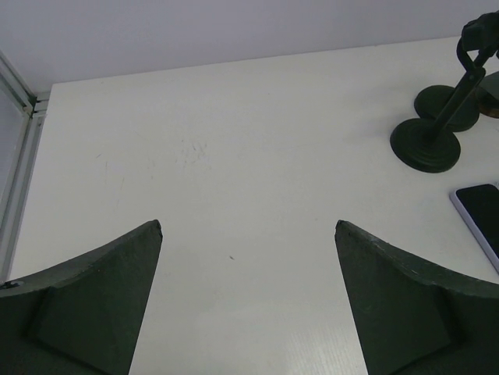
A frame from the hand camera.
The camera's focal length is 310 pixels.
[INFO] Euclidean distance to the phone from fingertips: 44.9 cm.
